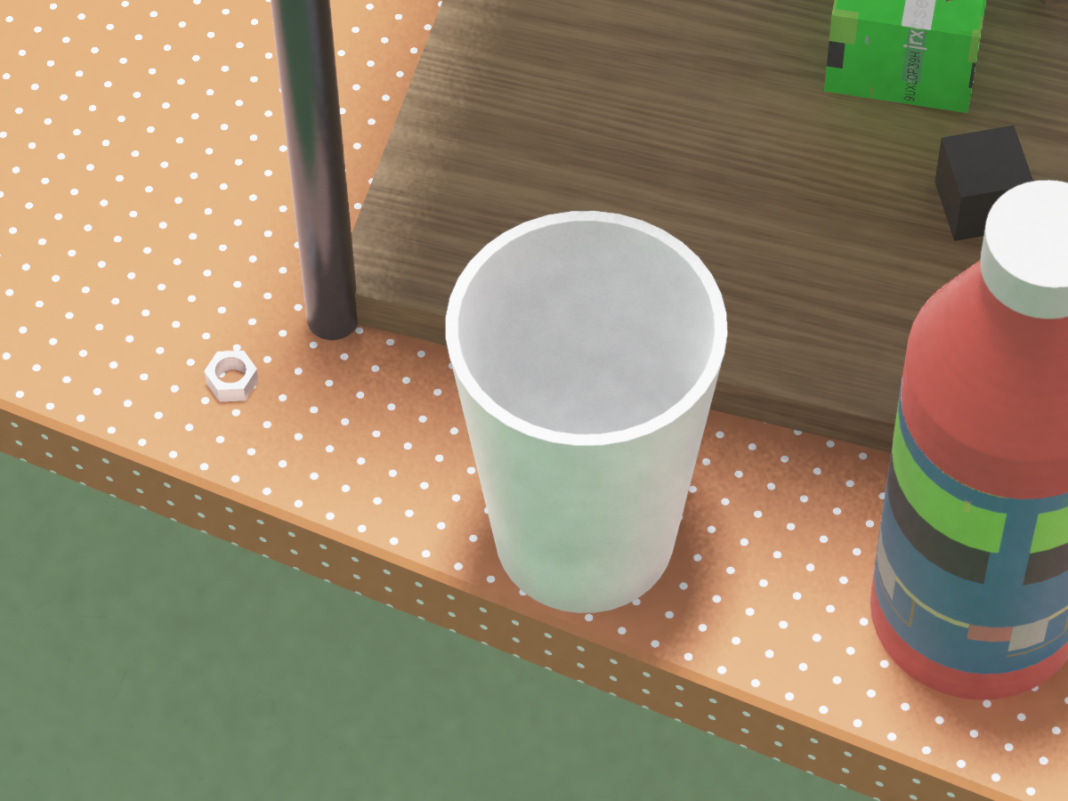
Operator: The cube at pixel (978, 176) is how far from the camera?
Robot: 39 inches.
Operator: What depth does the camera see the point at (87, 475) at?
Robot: 40 inches.
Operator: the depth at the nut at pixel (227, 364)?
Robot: 39 inches.
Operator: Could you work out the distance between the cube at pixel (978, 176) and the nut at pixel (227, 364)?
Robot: 9 inches.
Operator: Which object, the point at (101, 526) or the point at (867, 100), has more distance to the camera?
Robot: The point at (101, 526).
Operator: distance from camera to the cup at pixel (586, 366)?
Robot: 37 inches.
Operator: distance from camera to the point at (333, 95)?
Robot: 36 inches.
